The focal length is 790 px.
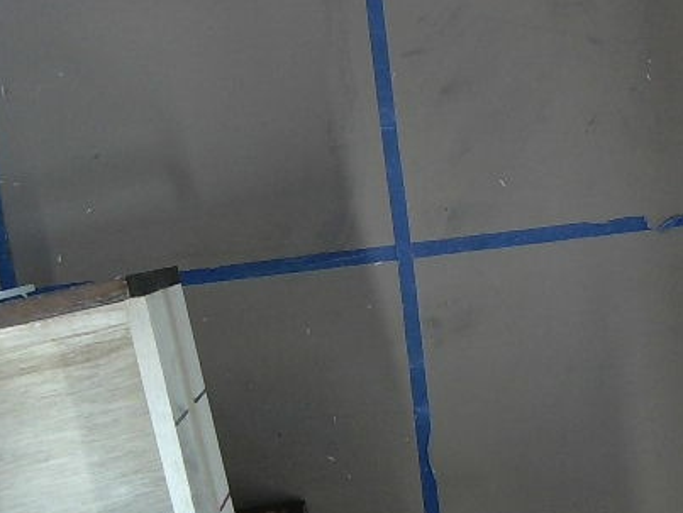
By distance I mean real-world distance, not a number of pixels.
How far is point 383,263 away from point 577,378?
0.145 meters

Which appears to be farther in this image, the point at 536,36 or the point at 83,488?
the point at 536,36

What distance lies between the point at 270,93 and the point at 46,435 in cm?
22.5

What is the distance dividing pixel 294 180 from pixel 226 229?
0.169 ft

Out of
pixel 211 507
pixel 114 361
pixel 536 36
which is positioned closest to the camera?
pixel 211 507

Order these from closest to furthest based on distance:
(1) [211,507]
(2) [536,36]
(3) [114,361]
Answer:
1. (1) [211,507]
2. (3) [114,361]
3. (2) [536,36]

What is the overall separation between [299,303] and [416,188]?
102mm

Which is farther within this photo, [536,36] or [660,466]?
[660,466]

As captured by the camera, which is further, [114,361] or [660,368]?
[660,368]

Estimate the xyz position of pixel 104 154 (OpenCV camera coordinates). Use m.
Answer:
(-0.142, -0.061, 0.484)

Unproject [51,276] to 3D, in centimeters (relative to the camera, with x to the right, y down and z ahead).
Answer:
(-17.7, 1.2, 49.7)

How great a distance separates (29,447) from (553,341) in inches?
11.98

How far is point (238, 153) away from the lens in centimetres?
48.1

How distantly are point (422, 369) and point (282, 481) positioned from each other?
0.117m

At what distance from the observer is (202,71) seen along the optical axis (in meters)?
0.474

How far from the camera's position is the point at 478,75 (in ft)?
1.538

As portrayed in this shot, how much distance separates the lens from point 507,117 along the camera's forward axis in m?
0.472

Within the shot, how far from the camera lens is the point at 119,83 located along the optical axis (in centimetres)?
47.7

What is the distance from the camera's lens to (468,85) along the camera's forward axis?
1.542 ft

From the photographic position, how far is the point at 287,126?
477mm

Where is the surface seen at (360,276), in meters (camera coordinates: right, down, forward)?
(0.012, 0.013, 0.491)

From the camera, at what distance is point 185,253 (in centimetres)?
49.2

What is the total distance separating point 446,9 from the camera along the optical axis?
0.463m
